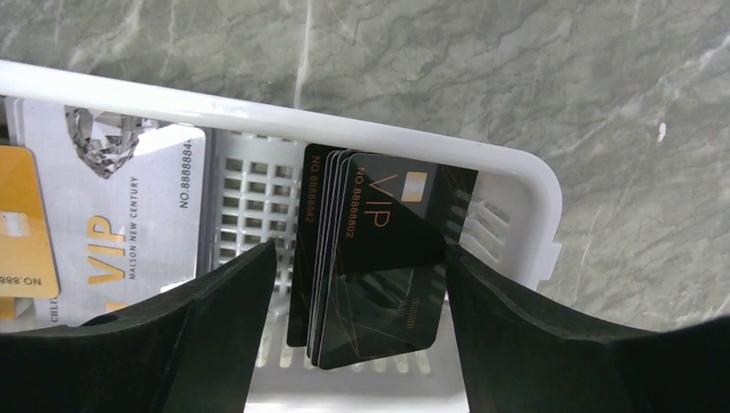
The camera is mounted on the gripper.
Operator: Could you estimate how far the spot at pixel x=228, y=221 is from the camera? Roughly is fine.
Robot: 15cm
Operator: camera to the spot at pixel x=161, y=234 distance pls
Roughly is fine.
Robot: 13cm
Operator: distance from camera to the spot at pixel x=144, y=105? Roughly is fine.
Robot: 10cm
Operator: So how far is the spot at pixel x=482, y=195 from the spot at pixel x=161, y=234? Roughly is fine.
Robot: 12cm
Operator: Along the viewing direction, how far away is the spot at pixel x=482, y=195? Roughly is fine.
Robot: 15cm
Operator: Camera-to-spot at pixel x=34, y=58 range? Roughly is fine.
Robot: 13cm
